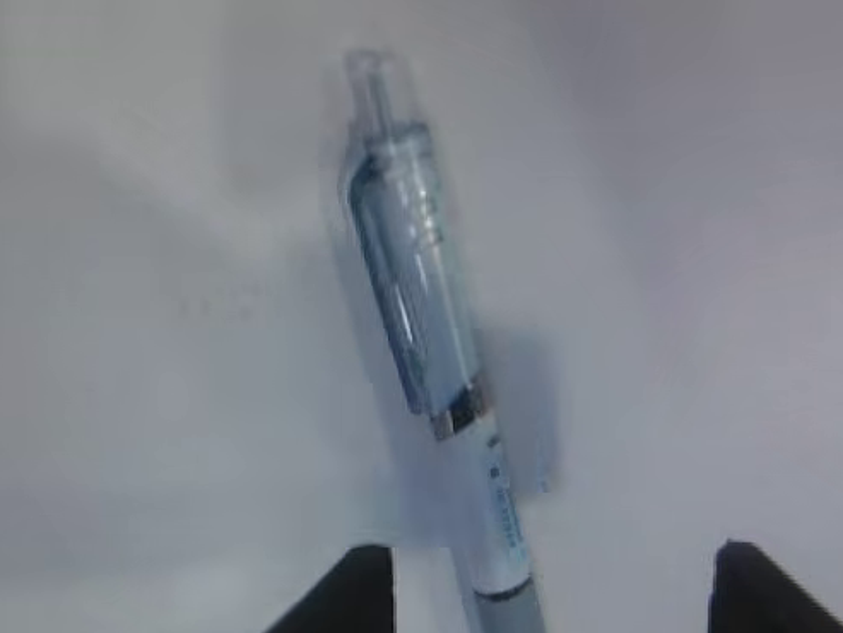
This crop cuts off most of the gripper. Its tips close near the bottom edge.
The pen near (x=448, y=366) lies ahead of the gripper tips, along the gripper axis, by 0.032 metres.
Taken left-right from the claw, the pen near (x=448, y=366) is located 0.018 metres to the left.
Relative to where the jaws point in the wrist view, the pen near (x=448, y=366) is 0.025 metres up.
